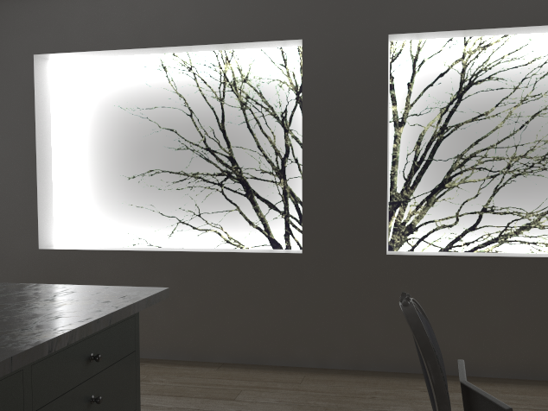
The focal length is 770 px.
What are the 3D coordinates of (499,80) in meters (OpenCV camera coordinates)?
(1.34, -0.75, 4.77)

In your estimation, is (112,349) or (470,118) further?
(470,118)

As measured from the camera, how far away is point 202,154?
16.8ft

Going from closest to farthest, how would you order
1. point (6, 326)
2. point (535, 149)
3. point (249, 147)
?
point (6, 326) < point (535, 149) < point (249, 147)

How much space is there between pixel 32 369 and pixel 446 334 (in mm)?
2969

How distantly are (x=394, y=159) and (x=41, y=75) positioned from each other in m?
2.35

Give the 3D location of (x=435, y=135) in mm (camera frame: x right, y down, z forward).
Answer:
(987, -426, 4843)

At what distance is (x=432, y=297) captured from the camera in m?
4.48

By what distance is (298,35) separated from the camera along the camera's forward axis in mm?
4563

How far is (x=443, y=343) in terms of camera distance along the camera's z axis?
447 centimetres

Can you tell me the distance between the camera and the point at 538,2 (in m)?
4.32

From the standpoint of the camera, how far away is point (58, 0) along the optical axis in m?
4.83

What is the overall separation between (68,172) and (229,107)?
1.24 meters

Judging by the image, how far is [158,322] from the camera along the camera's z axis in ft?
15.7

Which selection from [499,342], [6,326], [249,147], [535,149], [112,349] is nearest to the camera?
[6,326]

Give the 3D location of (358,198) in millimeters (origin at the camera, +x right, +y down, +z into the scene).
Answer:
(488, -41, 4533)

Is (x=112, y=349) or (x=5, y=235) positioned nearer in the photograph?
(x=112, y=349)

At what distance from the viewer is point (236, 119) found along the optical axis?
5.07 meters

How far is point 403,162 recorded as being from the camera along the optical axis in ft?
16.0

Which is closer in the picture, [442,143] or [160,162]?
[442,143]

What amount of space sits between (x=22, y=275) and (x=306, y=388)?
81.6 inches

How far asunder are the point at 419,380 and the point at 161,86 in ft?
8.25

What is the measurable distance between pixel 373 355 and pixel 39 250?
2237 mm
